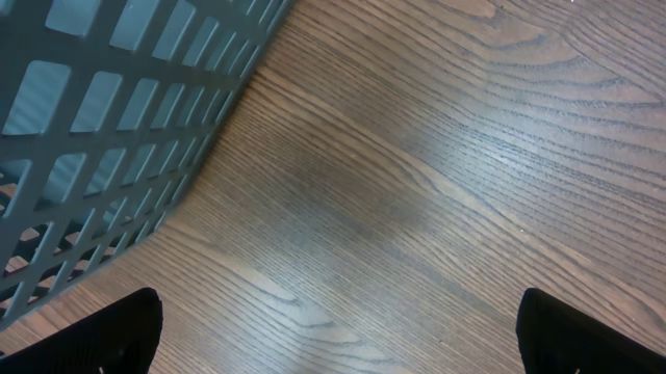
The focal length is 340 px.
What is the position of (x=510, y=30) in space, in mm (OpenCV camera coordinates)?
(129, -115, 245)

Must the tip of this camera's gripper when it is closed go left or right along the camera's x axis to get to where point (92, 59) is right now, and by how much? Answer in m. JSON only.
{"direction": "left", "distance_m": 0.090}

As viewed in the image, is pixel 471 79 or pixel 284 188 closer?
pixel 471 79

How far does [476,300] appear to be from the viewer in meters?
0.281

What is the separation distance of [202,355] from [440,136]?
0.308 m

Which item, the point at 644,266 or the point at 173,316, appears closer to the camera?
the point at 644,266

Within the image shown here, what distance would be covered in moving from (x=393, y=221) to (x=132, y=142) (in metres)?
0.194

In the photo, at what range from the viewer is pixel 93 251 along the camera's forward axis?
8.48 inches

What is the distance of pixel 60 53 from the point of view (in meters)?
0.112

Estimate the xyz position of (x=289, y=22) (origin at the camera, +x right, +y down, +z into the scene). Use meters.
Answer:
(-0.036, -0.133, 0.269)

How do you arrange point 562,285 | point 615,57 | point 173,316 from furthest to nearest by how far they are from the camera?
point 173,316
point 562,285
point 615,57

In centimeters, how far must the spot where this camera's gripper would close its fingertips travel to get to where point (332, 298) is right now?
21.6

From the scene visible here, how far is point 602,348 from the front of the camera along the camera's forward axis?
6.3 centimetres

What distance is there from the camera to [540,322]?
0.256 ft

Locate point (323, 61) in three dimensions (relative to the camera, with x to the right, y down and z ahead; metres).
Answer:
(-0.009, -0.101, 0.270)

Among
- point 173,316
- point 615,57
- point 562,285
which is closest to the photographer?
point 615,57

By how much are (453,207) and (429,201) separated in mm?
19

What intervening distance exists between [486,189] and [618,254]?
0.364ft

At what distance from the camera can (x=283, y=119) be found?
11.12 inches

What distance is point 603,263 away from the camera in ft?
0.852

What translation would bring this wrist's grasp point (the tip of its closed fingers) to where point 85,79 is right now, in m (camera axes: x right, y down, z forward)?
(-0.093, -0.075, 0.032)

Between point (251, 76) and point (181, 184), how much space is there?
109 mm

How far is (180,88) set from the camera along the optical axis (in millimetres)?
194

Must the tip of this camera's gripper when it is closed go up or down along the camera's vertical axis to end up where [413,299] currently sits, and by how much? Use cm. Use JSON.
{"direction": "down", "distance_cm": 6.2}

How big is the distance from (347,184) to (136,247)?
216mm

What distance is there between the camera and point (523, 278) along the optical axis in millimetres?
271

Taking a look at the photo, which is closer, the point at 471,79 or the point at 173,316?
the point at 471,79
